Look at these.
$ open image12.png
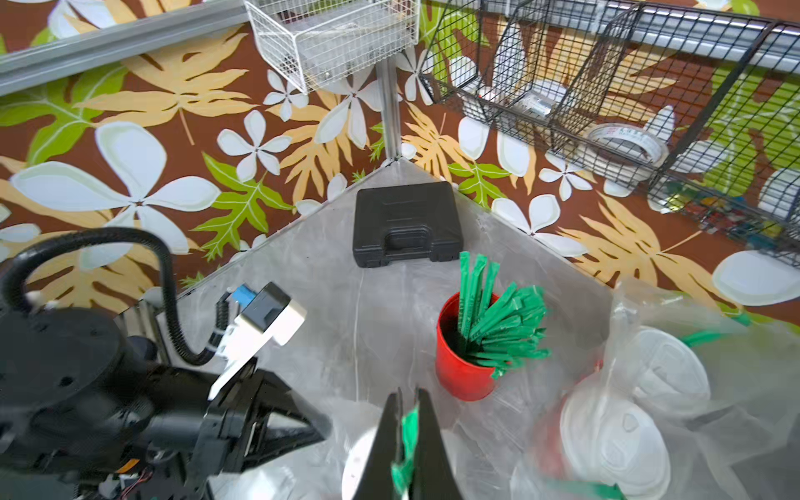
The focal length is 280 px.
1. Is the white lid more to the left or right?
right
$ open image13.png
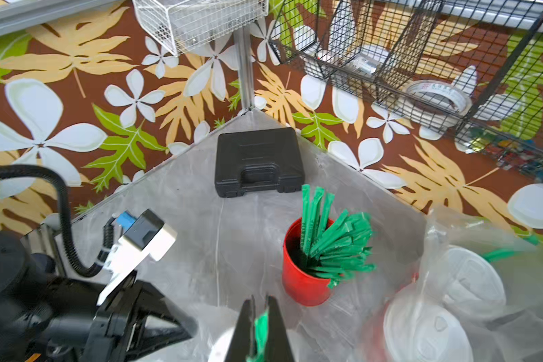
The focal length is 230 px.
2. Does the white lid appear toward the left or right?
right
